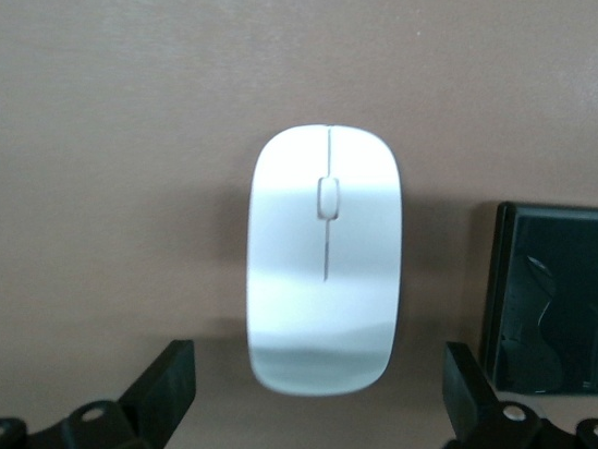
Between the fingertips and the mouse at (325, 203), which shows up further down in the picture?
the fingertips
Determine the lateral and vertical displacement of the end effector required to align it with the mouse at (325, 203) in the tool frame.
0.1 inches to the right; 2.3 inches up
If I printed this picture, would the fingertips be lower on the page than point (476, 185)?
yes
